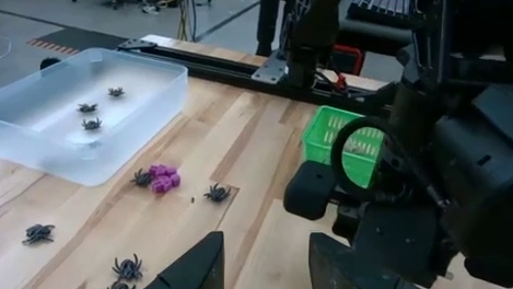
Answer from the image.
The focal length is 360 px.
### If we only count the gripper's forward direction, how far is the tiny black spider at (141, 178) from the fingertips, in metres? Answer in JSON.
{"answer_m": 0.315}

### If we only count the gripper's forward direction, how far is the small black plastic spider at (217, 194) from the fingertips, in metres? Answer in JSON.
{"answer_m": 0.301}

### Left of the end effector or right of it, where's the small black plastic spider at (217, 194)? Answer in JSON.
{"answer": "left"}

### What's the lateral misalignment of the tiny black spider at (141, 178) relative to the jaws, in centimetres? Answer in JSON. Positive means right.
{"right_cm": -12.7}

